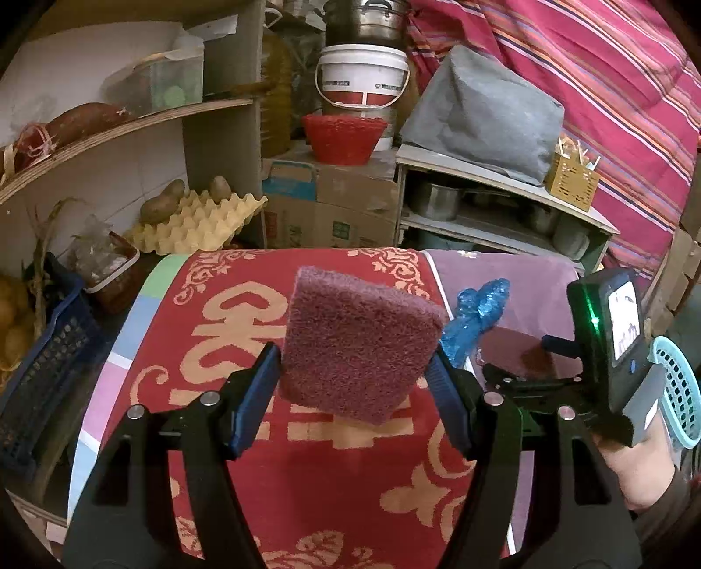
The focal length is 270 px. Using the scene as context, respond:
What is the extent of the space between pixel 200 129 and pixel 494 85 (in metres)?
0.830

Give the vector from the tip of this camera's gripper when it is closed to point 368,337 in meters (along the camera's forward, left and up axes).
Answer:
(-0.030, -0.007, 0.013)

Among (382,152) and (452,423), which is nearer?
(452,423)

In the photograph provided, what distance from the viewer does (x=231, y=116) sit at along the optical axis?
536 millimetres

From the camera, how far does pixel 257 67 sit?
0.455 meters

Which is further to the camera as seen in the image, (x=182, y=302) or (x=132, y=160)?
(x=132, y=160)

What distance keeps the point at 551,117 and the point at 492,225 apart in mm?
437

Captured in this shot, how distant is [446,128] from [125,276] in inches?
36.04

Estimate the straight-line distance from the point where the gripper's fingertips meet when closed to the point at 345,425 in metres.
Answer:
0.104

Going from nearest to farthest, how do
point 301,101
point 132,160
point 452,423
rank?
point 452,423 → point 132,160 → point 301,101

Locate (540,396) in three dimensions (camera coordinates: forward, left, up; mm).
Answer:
(145, -137, -84)

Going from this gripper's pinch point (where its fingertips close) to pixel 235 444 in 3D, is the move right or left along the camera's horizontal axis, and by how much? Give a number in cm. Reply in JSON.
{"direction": "left", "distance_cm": 3.1}

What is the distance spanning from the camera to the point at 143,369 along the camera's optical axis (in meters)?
0.204

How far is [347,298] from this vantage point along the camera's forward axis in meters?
0.096

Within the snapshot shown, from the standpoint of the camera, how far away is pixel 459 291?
328mm

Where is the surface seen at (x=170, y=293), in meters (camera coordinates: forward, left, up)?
(0.289, 0.228, -0.019)

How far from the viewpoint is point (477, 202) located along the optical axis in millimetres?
945

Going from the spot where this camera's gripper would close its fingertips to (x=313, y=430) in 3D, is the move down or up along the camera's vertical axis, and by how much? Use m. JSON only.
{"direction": "down", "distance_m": 0.085}

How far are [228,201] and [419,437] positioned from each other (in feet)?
2.136

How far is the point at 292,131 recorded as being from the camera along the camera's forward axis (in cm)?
82.9

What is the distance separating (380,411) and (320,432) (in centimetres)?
10.4

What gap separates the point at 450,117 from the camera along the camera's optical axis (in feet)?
2.265

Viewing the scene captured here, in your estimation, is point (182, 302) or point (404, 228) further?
point (404, 228)

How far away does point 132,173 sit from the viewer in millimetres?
468

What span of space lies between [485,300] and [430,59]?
3.317 ft

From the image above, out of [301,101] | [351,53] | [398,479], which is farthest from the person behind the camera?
[301,101]

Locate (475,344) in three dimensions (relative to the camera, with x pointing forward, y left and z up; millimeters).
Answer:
(241, -123, -64)
